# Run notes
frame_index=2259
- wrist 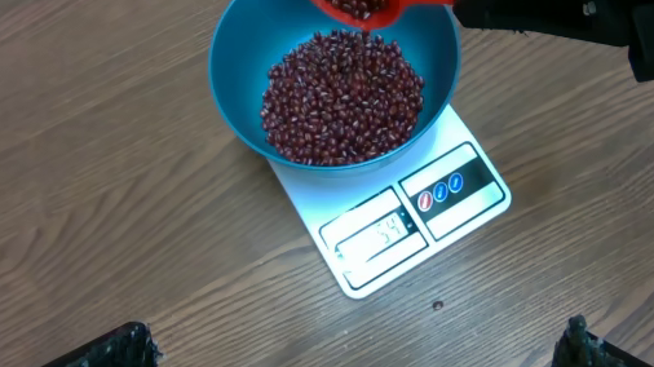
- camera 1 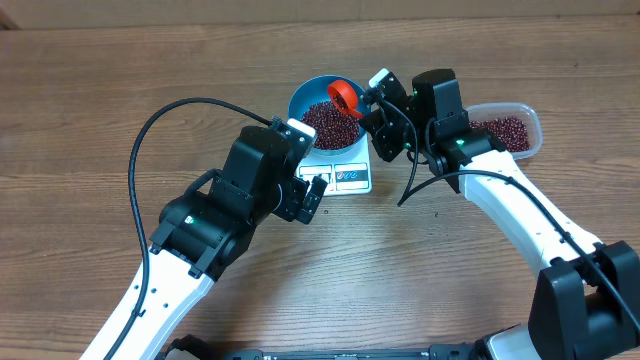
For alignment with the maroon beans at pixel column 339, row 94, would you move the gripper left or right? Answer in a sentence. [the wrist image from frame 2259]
Horizontally, the maroon beans at pixel column 339, row 94 are offset from the gripper to the left.
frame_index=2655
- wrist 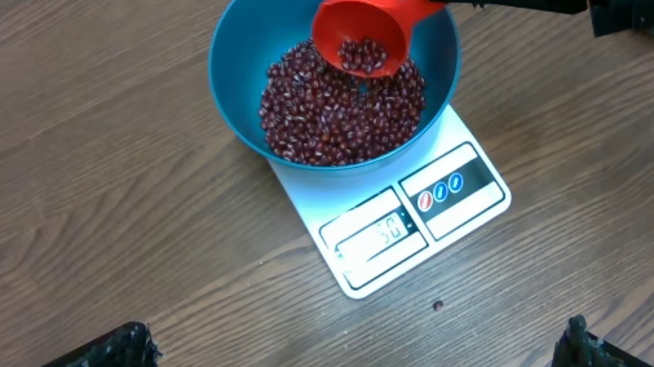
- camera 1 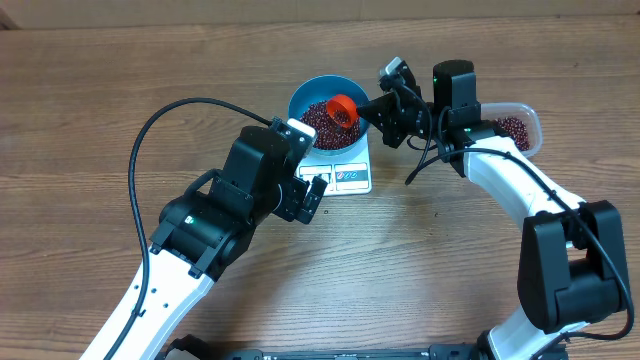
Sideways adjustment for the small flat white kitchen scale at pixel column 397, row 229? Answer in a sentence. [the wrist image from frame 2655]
The lateral shift required before the jaws line up with the small flat white kitchen scale at pixel column 397, row 229 is 2.9 centimeters to the right.
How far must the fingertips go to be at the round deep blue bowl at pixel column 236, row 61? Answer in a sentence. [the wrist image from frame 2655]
The Euclidean distance from the gripper fingertips to the round deep blue bowl at pixel column 236, row 61 is 26.3 centimeters.
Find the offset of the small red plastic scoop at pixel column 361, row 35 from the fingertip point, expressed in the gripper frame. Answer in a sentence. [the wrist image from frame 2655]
For the tool tip to get to the small red plastic scoop at pixel column 361, row 35, move it 0.1 centimeters to the right, 4.7 centimeters up and 22.3 centimeters forward.
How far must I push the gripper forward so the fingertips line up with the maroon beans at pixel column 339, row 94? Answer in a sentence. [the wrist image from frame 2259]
Moving straight along its axis, the tool tip reaches the level of the maroon beans at pixel column 339, row 94 after 24.7 centimeters.
